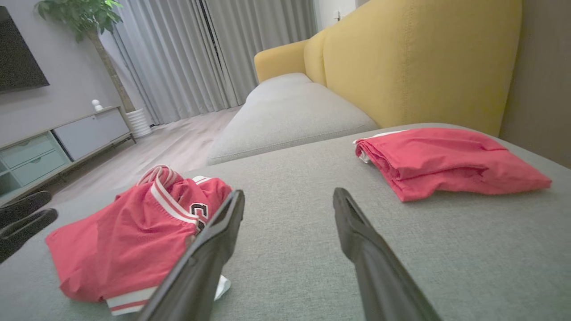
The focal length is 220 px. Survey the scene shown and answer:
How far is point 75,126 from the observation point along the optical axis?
2001 millimetres

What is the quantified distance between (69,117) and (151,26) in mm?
1787

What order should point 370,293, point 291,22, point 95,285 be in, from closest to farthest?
point 370,293 → point 95,285 → point 291,22

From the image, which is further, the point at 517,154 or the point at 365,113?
the point at 365,113

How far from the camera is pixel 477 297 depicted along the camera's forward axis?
15.5 cm

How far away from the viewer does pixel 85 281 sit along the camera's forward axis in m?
0.201

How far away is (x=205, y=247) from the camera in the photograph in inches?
2.92

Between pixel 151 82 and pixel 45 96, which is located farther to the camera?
pixel 151 82

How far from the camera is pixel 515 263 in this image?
16.8 cm

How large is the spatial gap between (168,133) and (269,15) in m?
2.172

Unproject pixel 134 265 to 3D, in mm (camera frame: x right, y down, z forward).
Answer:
(-139, 80, 198)

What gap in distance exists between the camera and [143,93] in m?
3.522

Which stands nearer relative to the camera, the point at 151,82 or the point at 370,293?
the point at 370,293

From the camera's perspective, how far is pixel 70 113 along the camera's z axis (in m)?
2.318

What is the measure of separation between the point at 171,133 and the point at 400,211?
10.329 ft

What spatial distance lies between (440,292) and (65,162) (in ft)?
8.842

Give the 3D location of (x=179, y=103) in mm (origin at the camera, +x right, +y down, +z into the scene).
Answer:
(-1759, -1245, 3619)

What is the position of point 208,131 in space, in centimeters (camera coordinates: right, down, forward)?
(-86.6, -52.0, 245.1)

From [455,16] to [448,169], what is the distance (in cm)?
45.8

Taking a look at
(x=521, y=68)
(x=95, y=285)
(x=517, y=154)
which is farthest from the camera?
(x=521, y=68)

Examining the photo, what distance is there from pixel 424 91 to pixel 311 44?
166.2 centimetres

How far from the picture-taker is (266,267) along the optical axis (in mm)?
211

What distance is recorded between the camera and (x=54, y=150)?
1.797m
